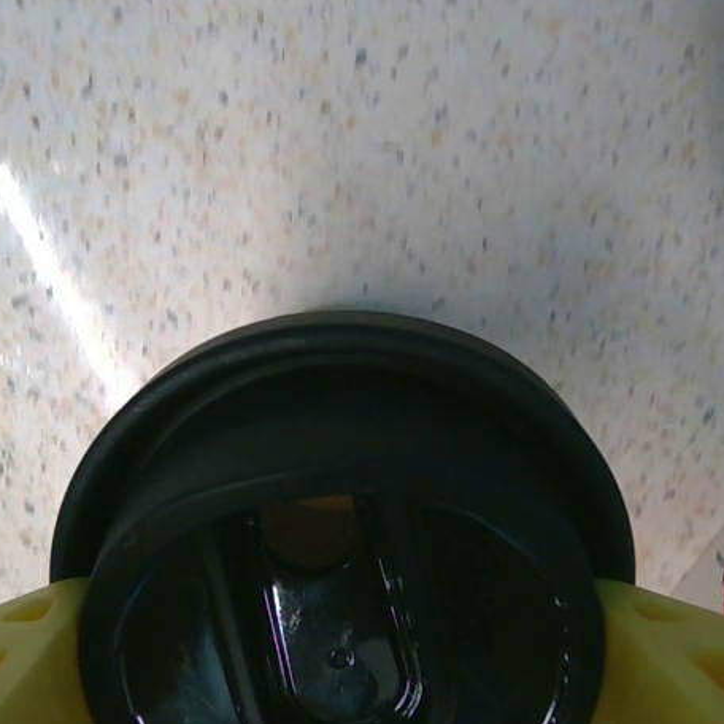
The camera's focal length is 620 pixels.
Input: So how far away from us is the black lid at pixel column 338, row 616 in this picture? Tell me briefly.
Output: 8 centimeters or so.
